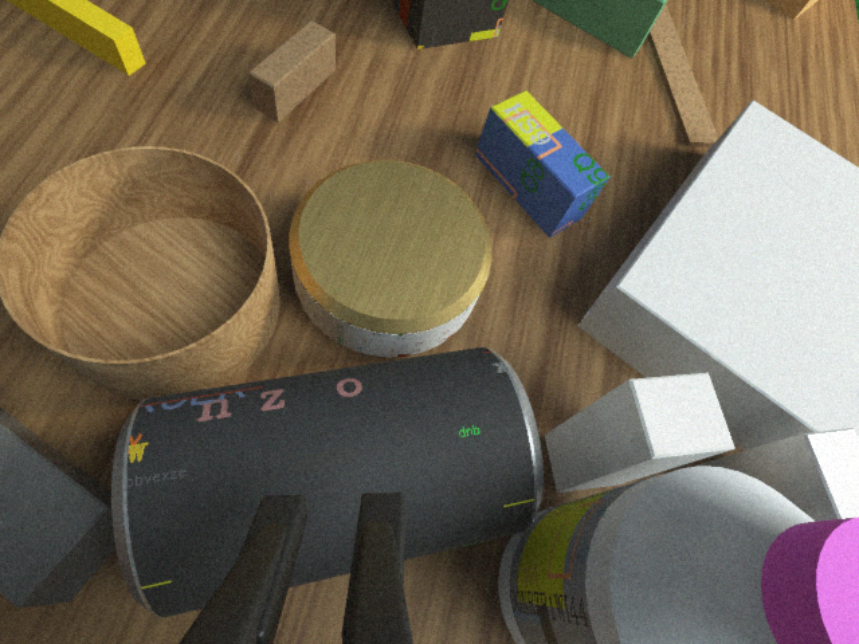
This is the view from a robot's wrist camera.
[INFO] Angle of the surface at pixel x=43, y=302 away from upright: 1 deg
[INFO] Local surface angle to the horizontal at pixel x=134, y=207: 89 deg
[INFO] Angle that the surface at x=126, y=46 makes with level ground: 90 deg
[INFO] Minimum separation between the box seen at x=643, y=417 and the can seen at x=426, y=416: 25 mm
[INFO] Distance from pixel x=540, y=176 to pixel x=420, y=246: 77 mm
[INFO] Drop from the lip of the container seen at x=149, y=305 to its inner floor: 44 mm
